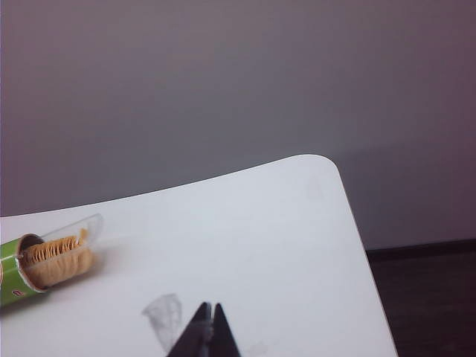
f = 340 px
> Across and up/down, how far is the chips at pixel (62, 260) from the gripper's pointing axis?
Left: 0.189 metres, then down: 0.185 metres
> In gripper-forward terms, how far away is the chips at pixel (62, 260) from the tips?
0.198 metres
